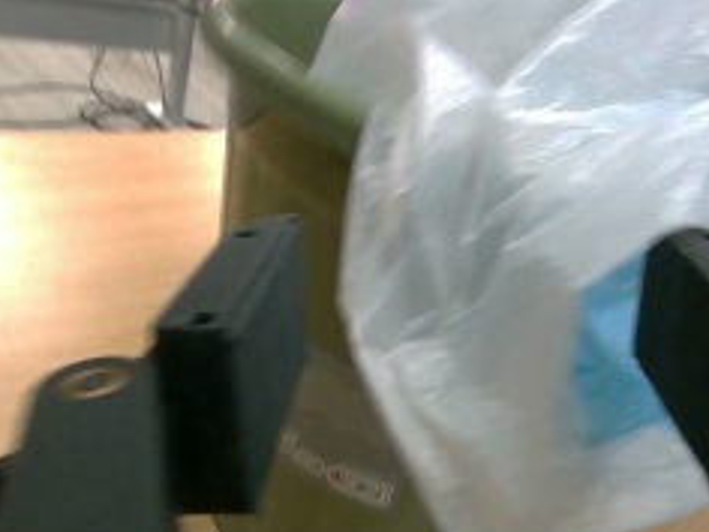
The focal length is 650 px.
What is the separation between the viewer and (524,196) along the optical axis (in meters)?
0.134

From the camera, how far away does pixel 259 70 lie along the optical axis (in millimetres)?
158

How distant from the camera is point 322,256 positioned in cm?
17.1

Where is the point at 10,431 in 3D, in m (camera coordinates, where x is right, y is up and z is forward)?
(-0.147, -0.071, 0.296)

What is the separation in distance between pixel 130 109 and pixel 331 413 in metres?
2.276

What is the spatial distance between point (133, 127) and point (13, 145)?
1.744 meters

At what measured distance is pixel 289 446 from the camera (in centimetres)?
21.1

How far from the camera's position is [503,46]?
0.163m

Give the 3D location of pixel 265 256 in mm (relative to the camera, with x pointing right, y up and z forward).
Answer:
(-13, 1, 99)

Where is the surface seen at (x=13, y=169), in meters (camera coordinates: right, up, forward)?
(-0.239, 0.068, 0.493)

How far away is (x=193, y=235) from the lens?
476 mm

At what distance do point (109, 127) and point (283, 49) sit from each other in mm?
2045

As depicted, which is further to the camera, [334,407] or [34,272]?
[34,272]

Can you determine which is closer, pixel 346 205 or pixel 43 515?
pixel 43 515

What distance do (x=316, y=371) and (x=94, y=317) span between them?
226mm

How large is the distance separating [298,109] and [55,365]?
0.243 meters

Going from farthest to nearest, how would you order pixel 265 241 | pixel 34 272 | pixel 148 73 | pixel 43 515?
pixel 148 73 > pixel 34 272 > pixel 265 241 > pixel 43 515

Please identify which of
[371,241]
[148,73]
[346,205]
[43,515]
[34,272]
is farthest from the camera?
[148,73]

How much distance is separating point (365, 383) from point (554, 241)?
0.244ft

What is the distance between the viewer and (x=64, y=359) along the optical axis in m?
0.341

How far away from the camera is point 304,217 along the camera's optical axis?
170 mm

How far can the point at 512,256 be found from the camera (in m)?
0.132

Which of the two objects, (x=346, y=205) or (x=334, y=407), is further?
(x=334, y=407)
